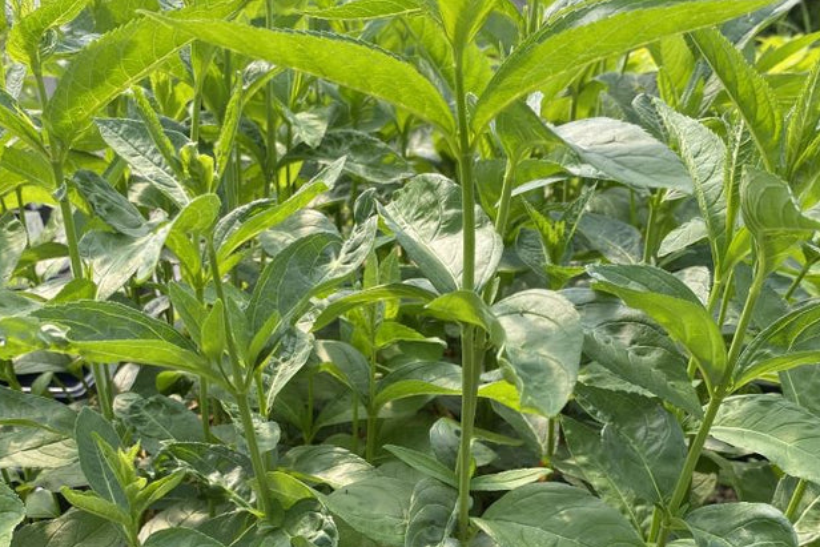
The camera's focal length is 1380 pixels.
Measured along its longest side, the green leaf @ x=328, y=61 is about 10.7 centimeters.
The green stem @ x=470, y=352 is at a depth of 58.2 centimeters.
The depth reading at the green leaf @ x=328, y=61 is 49.7 centimeters.
